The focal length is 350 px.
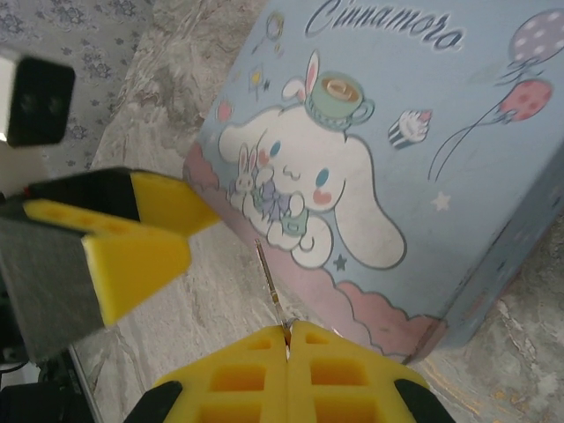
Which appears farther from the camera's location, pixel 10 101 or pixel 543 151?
pixel 10 101

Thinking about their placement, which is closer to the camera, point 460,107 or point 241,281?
point 460,107

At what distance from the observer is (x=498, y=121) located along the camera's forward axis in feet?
0.341

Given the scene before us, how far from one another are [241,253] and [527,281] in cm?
19.0

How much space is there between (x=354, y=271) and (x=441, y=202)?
0.125ft

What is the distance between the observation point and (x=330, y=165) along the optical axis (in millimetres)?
142

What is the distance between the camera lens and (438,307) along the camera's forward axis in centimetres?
10.4

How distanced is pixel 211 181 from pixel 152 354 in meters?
0.219

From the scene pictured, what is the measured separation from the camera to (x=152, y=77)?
1.595ft

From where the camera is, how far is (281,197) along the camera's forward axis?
0.157 meters

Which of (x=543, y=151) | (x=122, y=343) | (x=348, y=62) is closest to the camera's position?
(x=543, y=151)

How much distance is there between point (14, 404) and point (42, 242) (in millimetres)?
377

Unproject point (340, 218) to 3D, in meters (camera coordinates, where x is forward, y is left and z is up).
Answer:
(0.134, -0.022, -0.003)

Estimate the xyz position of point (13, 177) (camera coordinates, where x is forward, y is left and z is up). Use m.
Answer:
(0.165, 0.130, 0.017)

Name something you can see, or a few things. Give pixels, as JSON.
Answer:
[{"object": "key", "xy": [269, 275]}]

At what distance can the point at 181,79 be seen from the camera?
0.425 metres

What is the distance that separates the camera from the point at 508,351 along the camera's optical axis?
150 mm

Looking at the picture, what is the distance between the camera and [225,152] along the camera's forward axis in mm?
194
